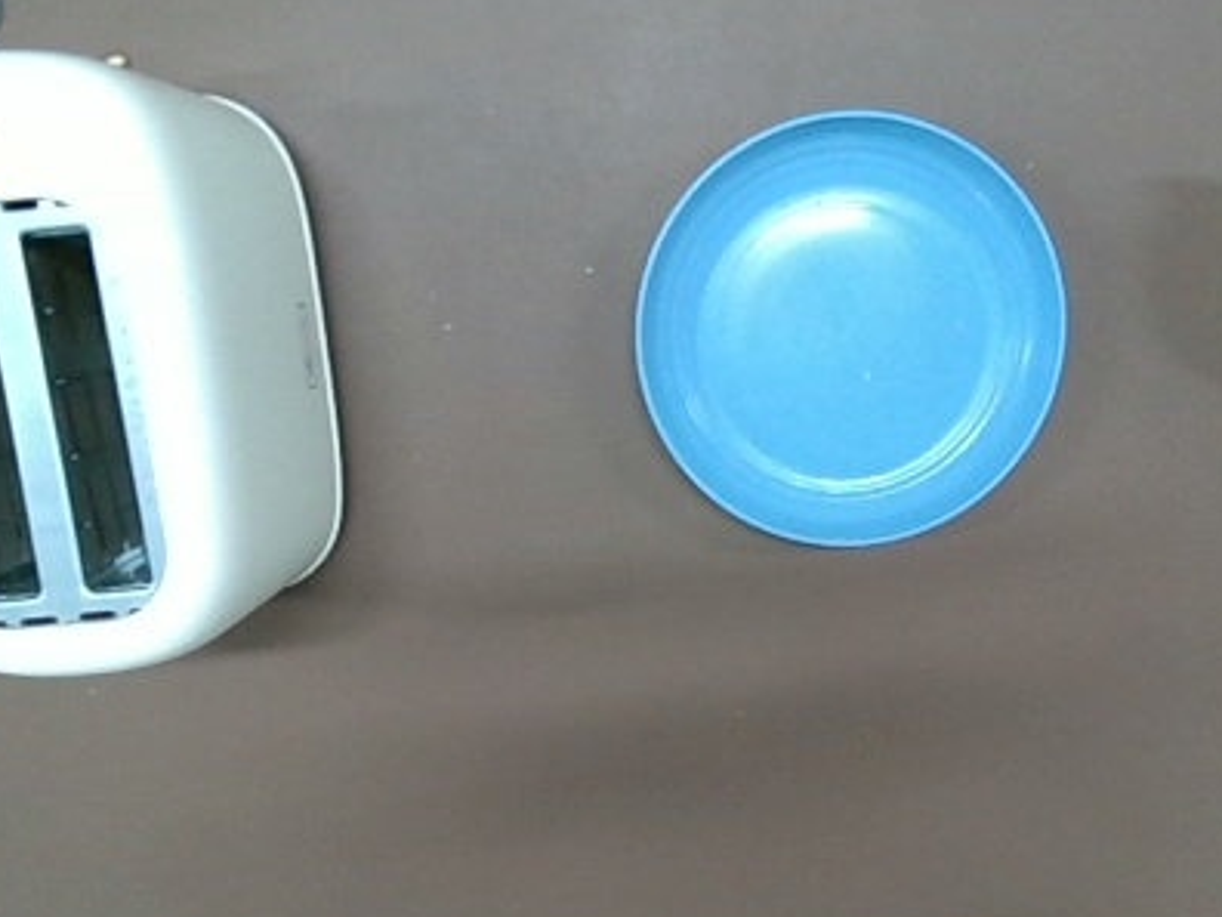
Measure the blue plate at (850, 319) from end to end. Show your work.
Actual size ≈ 19.9 cm
Edge pixels: (851, 112), (851, 544)
Size in pixels = 544 − 112 = 432 px
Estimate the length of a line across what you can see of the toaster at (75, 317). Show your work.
Actual size ≈ 21.7 cm
Edge pixels: (54, 54), (105, 672)
Size in pixels = √((105 − 54)² + (672 − 54)²) = 620 px
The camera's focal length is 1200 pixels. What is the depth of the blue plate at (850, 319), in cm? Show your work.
Distance from the camera = focal length × actual size ÷ size in pixels = 1200 × 19.9 ÷ 432 = 55.3 cm
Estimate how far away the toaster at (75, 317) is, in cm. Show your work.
Distance from the camera = focal length × actual size ÷ size in pixels = 1200 × 21.7 ÷ 620 = 42.0 cm
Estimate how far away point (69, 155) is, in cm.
40.4
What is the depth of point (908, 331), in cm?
56.9
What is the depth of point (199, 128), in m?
0.454
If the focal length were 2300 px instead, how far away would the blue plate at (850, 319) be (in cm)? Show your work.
Distance from the camera = focal length × actual size ÷ size in pixels = 2300 × 19.9 ÷ 432 = 105.9 cm
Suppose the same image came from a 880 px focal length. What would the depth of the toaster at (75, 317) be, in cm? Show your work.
Distance from the camera = focal length × actual size ÷ size in pixels = 880 × 21.7 ÷ 620 = 30.8 cm
